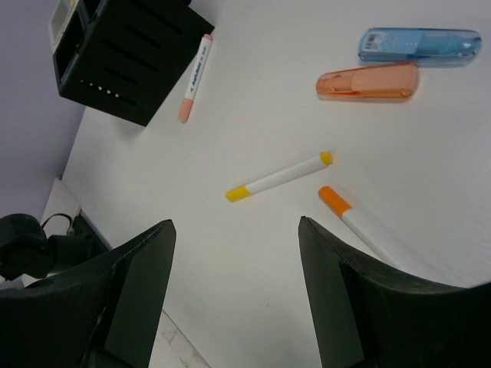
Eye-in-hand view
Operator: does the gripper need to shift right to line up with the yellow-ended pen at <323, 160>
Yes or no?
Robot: Yes.
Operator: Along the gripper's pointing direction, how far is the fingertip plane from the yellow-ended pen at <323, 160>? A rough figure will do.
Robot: That'd be 10 cm.
